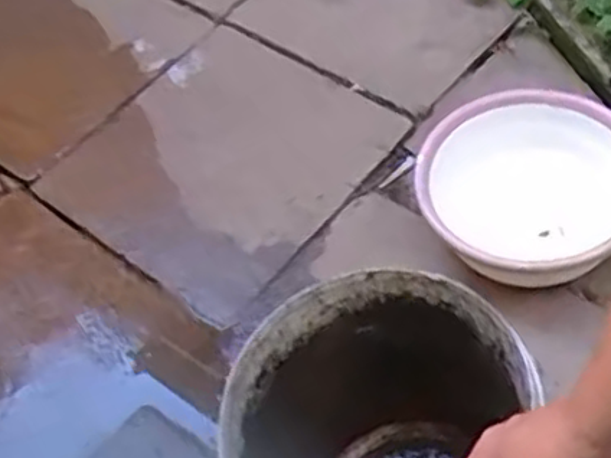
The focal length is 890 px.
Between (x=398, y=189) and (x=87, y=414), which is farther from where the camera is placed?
(x=398, y=189)

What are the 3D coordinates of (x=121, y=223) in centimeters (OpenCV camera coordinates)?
(-30.2, -0.9, 152.7)

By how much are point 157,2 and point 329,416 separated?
1028 millimetres

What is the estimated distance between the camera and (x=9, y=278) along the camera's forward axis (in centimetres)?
146.0

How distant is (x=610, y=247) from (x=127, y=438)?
2.416 ft

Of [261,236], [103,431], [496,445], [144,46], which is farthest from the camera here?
[144,46]

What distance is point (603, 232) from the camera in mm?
1383

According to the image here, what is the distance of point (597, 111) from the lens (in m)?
1.418

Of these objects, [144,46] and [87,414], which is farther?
[144,46]

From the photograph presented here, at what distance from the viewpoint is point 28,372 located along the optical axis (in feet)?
4.599

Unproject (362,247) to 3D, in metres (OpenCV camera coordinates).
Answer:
(0.094, 0.030, 1.469)

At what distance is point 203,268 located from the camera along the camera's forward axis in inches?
56.85

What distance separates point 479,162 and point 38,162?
774 millimetres

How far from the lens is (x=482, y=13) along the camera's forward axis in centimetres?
179.4

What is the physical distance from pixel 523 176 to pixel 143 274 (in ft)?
2.019

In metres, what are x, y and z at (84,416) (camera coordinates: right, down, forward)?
(-0.319, 0.273, 1.358)

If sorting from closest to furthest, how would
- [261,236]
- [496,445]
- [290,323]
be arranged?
[496,445] < [290,323] < [261,236]

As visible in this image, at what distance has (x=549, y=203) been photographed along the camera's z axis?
4.588 feet

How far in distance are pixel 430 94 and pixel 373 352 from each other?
0.789 m

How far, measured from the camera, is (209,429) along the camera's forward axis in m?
1.269

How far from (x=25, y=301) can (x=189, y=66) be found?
588 mm

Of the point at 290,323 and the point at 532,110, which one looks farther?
the point at 532,110

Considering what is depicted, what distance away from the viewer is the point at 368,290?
0.958 m
